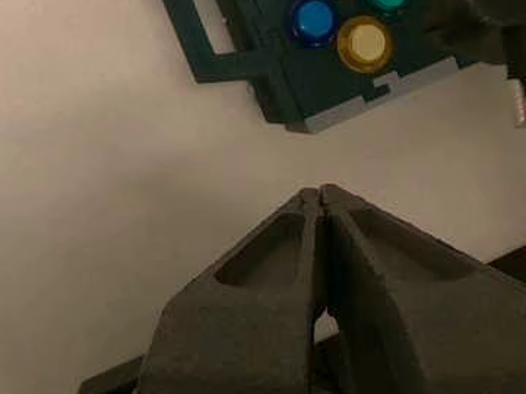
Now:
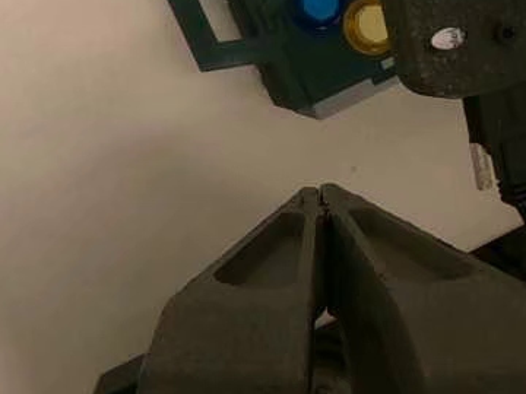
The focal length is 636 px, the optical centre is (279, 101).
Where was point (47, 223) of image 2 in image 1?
[37, 232]
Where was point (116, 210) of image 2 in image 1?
[106, 222]
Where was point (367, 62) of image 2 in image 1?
[359, 78]
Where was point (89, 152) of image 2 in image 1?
[83, 162]
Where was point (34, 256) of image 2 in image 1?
[22, 264]
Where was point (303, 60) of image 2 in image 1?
[297, 75]
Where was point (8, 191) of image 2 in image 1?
out of view
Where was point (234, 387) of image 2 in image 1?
on the gripper
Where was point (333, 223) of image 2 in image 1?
on the gripper
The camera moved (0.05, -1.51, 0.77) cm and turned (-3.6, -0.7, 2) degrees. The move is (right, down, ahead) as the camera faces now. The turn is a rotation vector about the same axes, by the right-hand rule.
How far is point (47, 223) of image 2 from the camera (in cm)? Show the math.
In image 1: (37, 232)
Lens distortion: small
With the camera's turn undone = (37, 232) rotated by (3.6, 0.7, -2) degrees = (52, 198)
Shift in y = 198 - 223 = -25 px
Pixels from centre = 198 - 101 = 97 px
Depth = (focal length × move down - pixels from centre × move ahead) / shift = (636 × (-1.51) - 97 × 0.77) / (-25) = (-960.36 - 74.69) / (-25) = -1035.05 / (-25) = 41.4 cm
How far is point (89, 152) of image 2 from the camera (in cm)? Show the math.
In image 1: (83, 162)
Lens distortion: small
With the camera's turn undone = (83, 162) rotated by (3.6, 0.7, -2) degrees = (94, 128)
Shift in y = 128 - 152 = -24 px
Pixels from centre = 128 - 101 = 27 px
Depth = (focal length × move down - pixels from centre × move ahead) / shift = (636 × (-1.51) - 27 × 0.77) / (-24) = (-960.36 - 20.79) / (-24) = -981.15 / (-24) = 40.9 cm
